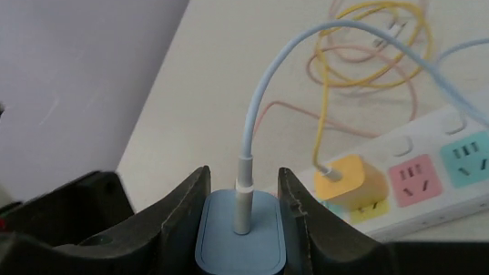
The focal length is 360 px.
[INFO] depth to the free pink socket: 272 mm
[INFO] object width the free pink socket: 33 mm
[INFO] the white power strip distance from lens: 257 mm
